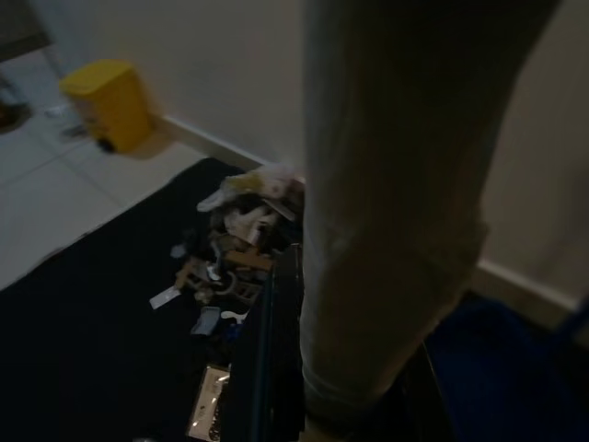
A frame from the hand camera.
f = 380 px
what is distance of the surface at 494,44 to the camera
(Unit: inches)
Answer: 1.7 inches
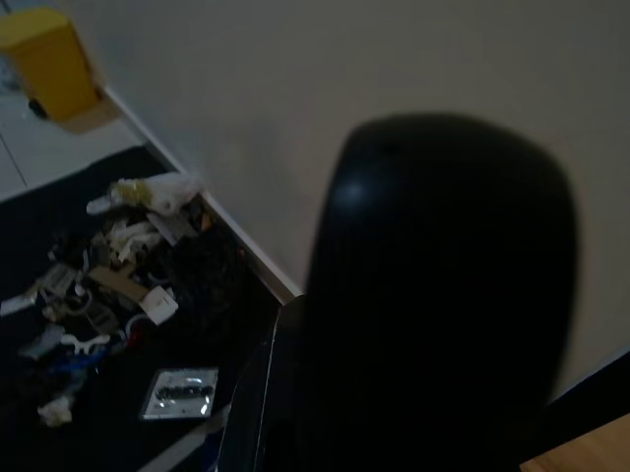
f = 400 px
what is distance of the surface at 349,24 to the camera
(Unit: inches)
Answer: 13.9 inches
